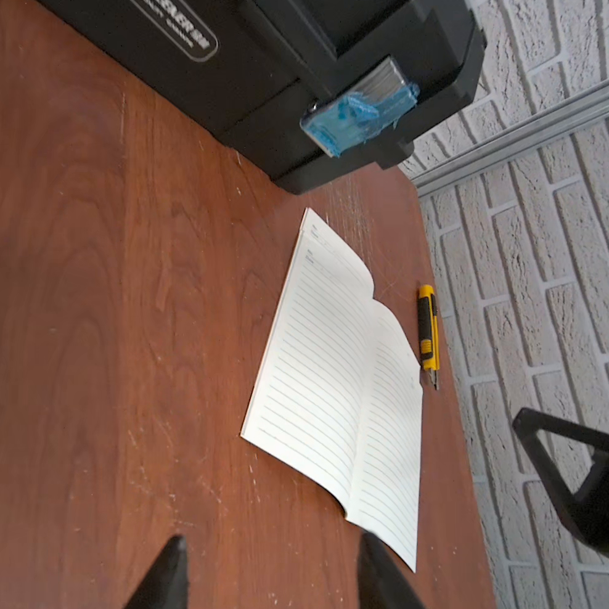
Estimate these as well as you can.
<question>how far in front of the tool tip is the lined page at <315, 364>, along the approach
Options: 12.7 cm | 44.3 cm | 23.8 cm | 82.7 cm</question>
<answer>23.8 cm</answer>
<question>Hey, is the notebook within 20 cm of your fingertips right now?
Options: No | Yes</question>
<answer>No</answer>
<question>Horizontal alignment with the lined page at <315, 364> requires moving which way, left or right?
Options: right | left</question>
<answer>right</answer>
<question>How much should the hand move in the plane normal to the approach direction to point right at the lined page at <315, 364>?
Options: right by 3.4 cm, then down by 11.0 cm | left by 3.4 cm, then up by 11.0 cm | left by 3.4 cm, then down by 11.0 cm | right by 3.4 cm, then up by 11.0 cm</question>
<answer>right by 3.4 cm, then down by 11.0 cm</answer>
